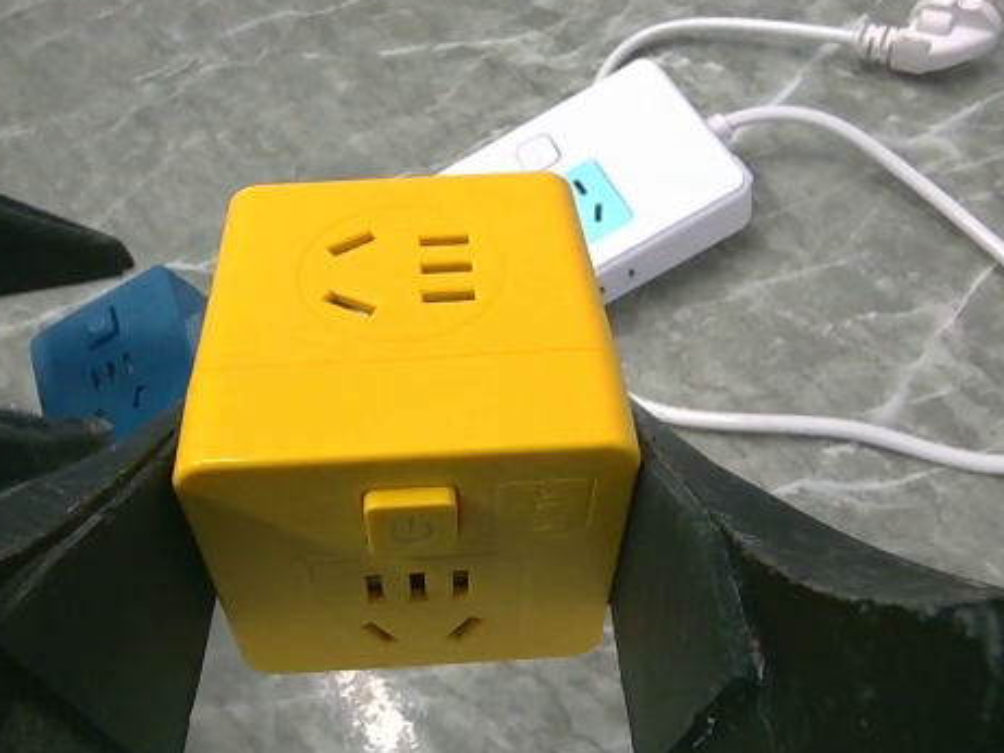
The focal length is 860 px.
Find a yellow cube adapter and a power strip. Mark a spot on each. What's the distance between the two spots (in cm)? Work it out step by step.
Yellow cube adapter: at (408, 468), depth ~ 10.5 cm
Power strip: at (658, 186), depth ~ 32.3 cm
Offset across the image ~ 10.6 cm
Depth offset = 32.3 - 10.5 = 21.8 cm
Straight-line distance = sqrt(offset across the image**2 + depth offset**2) = sqrt(10.6**2 + 21.8**2) = 24.2 cm
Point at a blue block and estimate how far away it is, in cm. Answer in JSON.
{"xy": [112, 360], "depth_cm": 29.1}
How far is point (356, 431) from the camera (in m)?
0.106
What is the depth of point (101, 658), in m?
0.092
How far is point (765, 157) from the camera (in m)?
0.359
